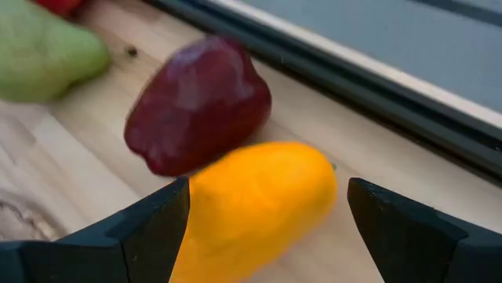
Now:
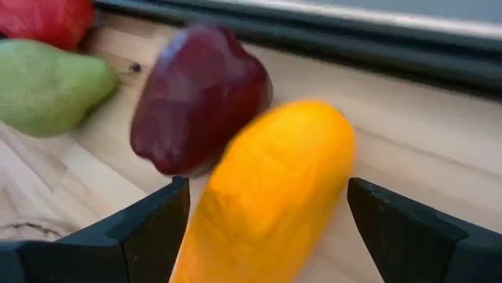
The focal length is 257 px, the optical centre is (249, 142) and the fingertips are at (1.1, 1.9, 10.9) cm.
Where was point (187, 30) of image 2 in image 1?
[206, 40]
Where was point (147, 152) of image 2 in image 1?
[142, 149]
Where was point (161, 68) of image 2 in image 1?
[173, 72]
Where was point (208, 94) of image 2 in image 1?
[214, 107]
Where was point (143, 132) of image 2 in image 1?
[141, 129]
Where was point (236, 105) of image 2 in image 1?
[237, 122]
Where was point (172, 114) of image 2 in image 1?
[176, 119]
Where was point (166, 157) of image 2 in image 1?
[161, 158]
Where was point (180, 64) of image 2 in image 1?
[195, 74]
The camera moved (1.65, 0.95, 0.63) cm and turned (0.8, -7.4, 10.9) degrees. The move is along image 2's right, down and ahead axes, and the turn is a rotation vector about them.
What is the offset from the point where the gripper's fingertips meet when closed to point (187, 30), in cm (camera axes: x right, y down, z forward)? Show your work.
Same point in image 1: (206, 40)
Lens distortion: small
Corrected for the turn = (206, 40) rotated by (-0.8, 7.4, -10.9) degrees = (222, 52)
Shift in x = 222 - 187 = 35 px
Pixels from centre = 222 - 249 = -27 px
Depth = (focal length · move right - pixels from centre · move ahead) / shift = (257 · 1.65 - (-27) · 0.63) / 35 = (424.05 - (-17.01)) / 35 = 441.06 / 35 = 12.6 cm
Right of the camera = (x - centre x) · depth / focal length = (187 - 249) · 12.6 / 257 = -3.0 cm
Down from the camera = (y - centre y) · depth / focal length = (30 - 142) · 12.6 / 257 = -5.5 cm
From the fingertips = (right, down, depth) - fingertips = (-3.0, -5.5, 12.6) - (1.1, 1.9, 10.9) = (-4.1, -7.4, 1.7) cm
Between the fingers? no
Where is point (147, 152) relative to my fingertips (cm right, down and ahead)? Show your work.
Same point in image 1: (142, 149)
Lens distortion: small
Corrected for the turn = (142, 149) rotated by (-0.8, 7.4, -10.9) degrees = (182, 168)
Shift in x = 182 - 147 = 35 px
Pixels from centre = 182 - 249 = -67 px
Depth = (focal length · move right - pixels from centre · move ahead) / shift = (257 · 1.65 - (-67) · 0.63) / 35 = (424.05 - (-42.21)) / 35 = 466.26 / 35 = 13.3 cm
Right of the camera = (x - centre x) · depth / focal length = (147 - 249) · 13.3 / 257 = -5.3 cm
Down from the camera = (y - centre y) · depth / focal length = (152 - 142) · 13.3 / 257 = 0.5 cm
From the fingertips = (right, down, depth) - fingertips = (-5.3, 0.5, 13.3) - (1.1, 1.9, 10.9) = (-6.4, -1.4, 2.4) cm
Between the fingers? no
